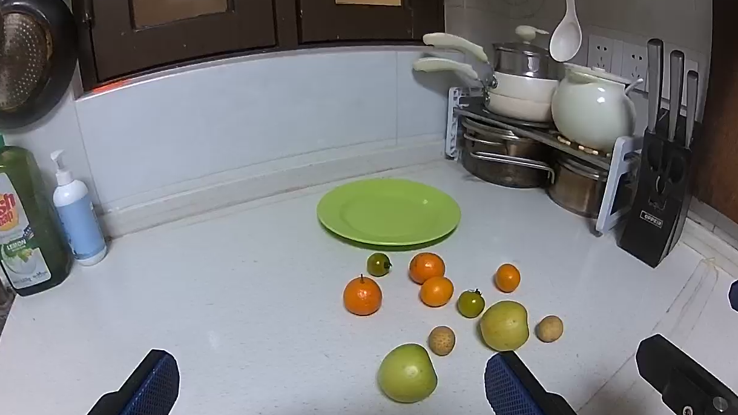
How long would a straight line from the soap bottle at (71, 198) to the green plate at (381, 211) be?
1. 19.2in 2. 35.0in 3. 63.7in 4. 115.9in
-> 1. 19.2in
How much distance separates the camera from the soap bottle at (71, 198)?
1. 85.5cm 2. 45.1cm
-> 2. 45.1cm
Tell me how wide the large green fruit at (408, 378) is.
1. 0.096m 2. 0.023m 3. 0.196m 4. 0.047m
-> 4. 0.047m
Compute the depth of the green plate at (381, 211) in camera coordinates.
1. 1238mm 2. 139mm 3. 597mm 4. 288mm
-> 3. 597mm
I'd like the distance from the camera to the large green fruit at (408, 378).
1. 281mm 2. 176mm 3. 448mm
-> 1. 281mm
